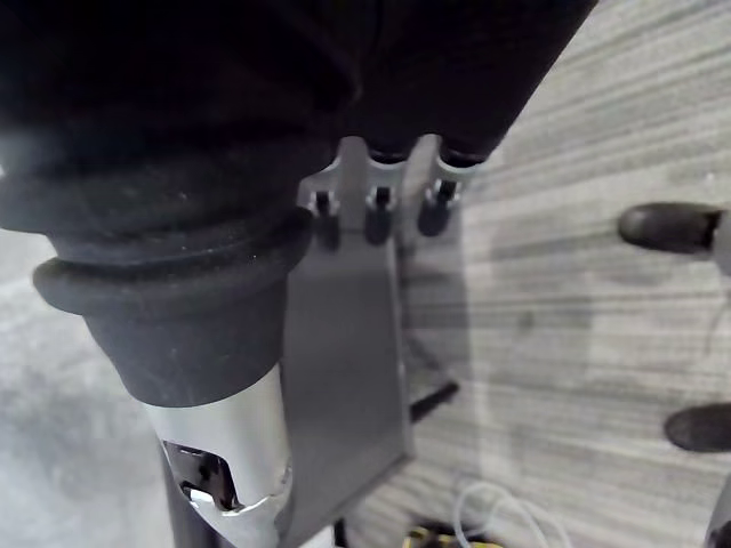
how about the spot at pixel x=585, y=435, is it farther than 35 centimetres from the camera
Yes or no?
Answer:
yes
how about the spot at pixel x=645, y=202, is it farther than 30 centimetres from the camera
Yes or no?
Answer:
yes
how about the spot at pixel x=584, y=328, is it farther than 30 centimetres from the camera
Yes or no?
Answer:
yes
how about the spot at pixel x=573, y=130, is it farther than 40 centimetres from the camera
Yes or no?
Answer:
yes
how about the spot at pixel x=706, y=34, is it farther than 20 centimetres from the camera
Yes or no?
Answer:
yes
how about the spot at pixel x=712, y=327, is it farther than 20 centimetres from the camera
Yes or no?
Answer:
yes
